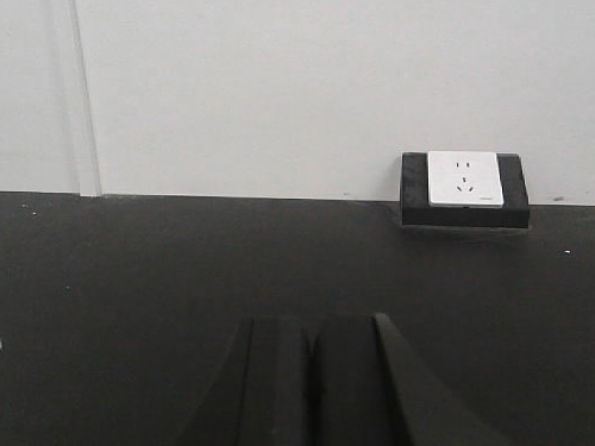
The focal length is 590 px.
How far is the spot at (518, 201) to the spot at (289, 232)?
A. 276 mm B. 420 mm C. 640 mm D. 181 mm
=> A
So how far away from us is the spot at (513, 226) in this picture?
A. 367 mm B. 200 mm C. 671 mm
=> C
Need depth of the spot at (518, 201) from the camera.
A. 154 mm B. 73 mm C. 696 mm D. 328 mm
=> C
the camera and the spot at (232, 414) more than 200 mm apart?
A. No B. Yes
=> A
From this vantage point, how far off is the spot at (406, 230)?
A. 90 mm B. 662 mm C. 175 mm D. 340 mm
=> B
